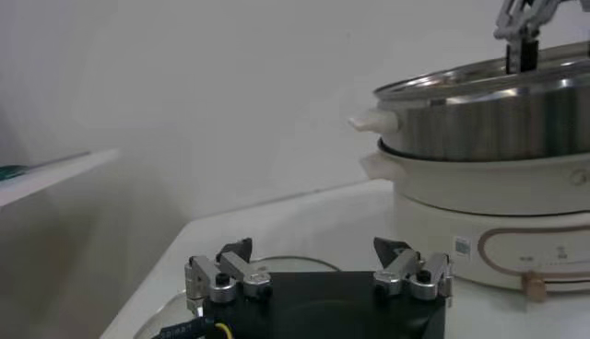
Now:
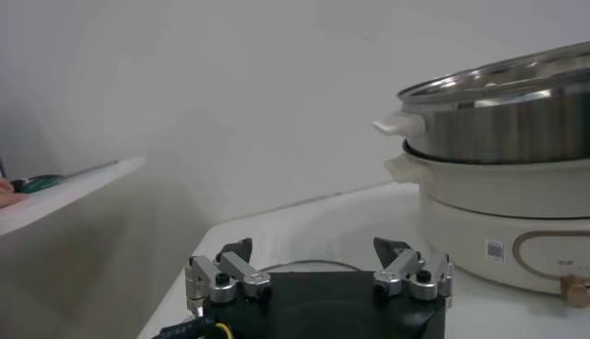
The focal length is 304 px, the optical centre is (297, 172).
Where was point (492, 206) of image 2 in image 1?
[461, 203]
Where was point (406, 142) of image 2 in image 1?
[381, 140]
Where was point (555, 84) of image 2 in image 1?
[521, 83]
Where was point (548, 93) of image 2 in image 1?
[514, 92]
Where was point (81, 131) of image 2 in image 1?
[51, 119]
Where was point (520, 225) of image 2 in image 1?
[486, 222]
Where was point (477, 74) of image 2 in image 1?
[452, 75]
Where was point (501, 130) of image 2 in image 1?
[471, 128]
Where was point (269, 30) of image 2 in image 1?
[251, 23]
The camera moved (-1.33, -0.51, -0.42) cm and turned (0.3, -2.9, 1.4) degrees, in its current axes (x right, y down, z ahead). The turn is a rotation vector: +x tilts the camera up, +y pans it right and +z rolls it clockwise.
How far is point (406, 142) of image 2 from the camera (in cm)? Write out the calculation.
Match in image 1: (381, 140)
Lens distortion: small
Corrected for the turn = (381, 140) rotated by (-0.3, 2.9, -1.4) degrees = (397, 139)
Parallax in x = 397 − 406 = -9 px, too small to triangulate
Depth ≈ 40.9 cm
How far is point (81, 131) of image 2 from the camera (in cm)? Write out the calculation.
Match in image 1: (51, 119)
Lens distortion: small
Corrected for the turn = (51, 119) rotated by (-0.3, 2.9, -1.4) degrees = (75, 128)
Parallax in x = 75 − 81 = -6 px, too small to triangulate
Depth ≈ 68.2 cm
